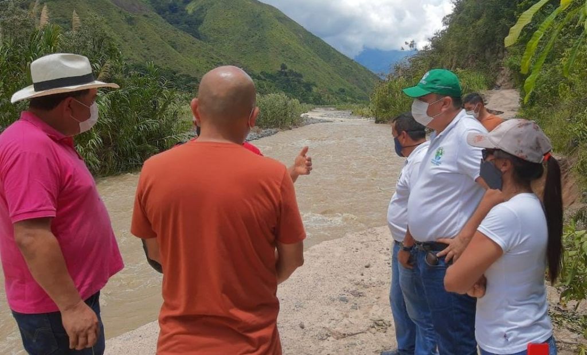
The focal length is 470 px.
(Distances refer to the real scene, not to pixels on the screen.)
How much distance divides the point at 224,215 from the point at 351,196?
8976 millimetres

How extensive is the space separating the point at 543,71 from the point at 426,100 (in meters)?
12.2

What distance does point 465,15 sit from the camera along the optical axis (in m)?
25.8

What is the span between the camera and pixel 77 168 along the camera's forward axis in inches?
84.3

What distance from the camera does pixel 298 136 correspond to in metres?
21.2

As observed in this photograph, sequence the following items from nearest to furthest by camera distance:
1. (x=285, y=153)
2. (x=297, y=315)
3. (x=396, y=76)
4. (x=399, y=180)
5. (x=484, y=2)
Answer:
(x=399, y=180) < (x=297, y=315) < (x=285, y=153) < (x=484, y=2) < (x=396, y=76)

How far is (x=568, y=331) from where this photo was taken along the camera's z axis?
3480 millimetres

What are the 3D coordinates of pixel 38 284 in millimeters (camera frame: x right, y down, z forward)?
(-1102, 463, 2049)

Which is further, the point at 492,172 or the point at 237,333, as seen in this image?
the point at 492,172

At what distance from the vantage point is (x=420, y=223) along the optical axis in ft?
8.34

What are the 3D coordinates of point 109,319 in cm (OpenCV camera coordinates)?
(-203, 157, 523)

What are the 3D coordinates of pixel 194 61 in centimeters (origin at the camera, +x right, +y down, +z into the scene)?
(-1382, -1626, 6631)

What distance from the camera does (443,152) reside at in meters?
2.48

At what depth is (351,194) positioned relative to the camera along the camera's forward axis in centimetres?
1063

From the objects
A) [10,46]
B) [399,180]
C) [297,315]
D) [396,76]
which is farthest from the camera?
[396,76]

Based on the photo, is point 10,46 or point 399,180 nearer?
point 399,180

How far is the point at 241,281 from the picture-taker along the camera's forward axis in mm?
1638

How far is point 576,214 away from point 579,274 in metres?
2.57

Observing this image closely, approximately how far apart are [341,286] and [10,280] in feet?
11.3

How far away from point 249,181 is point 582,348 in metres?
2.20

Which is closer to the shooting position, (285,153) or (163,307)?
(163,307)

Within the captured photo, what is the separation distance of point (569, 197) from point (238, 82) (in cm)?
660

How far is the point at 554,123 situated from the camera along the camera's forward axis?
8.61 metres
